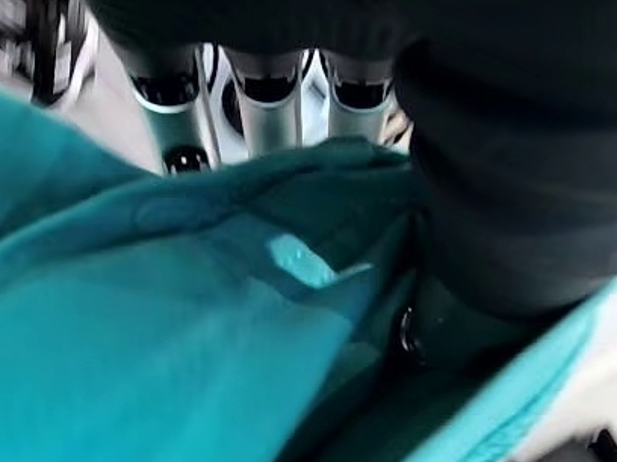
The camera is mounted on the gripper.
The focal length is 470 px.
camera depth of the spot at pixel 189,2 - 0.100 metres
the spot at pixel 481,313 distance from viewpoint - 0.087 metres
the spot at pixel 102,289 range from camera - 0.099 metres
camera range to the spot at pixel 203,405 - 0.092 metres
range to the spot at pixel 253,396 - 0.093 metres
the spot at pixel 291,46 depth (from camera) - 0.112 metres
distance from camera to the spot at pixel 135,6 - 0.104 metres
